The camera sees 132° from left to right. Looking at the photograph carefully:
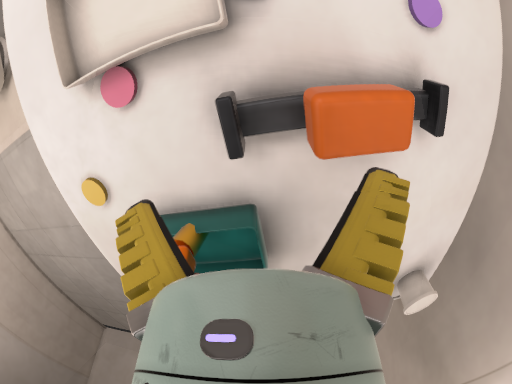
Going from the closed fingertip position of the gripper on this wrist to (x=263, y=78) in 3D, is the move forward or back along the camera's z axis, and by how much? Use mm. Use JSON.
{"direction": "forward", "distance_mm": 92}

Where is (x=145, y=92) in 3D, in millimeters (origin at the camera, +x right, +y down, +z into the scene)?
(-126, -113, 214)

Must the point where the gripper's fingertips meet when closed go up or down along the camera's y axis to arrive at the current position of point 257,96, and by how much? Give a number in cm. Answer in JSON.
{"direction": "up", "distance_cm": 10.9}

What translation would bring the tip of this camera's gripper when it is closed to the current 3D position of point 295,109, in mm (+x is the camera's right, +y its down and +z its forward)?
(36, -86, 80)

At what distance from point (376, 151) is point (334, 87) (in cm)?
6.2

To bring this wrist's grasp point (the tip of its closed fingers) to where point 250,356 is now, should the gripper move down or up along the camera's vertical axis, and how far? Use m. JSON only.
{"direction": "down", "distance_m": 0.019}

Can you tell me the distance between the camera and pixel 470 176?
0.879 ft

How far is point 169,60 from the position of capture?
7.70 inches

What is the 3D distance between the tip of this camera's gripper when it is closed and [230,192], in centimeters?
17.7

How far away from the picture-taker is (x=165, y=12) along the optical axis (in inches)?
6.38

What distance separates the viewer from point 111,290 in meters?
2.186

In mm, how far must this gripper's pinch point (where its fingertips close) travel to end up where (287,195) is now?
180

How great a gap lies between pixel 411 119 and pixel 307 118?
3.52 inches

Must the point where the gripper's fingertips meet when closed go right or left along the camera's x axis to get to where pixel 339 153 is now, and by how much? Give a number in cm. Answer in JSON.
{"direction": "right", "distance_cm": 6.4}

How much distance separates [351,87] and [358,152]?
5.3 centimetres

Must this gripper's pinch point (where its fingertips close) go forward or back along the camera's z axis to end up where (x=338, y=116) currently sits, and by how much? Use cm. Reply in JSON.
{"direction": "forward", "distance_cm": 2.9}

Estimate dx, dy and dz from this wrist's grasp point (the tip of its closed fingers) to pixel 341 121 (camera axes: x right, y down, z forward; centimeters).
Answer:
(6.1, -6.0, 3.1)

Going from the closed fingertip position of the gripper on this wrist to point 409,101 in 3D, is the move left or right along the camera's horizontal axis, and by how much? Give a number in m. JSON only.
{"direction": "right", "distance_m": 0.119}

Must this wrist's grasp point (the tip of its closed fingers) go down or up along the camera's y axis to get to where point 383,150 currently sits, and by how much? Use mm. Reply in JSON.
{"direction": "up", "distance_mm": 42}

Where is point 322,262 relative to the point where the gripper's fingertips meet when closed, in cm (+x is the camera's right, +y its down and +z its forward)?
(2.0, 1.4, -5.2)
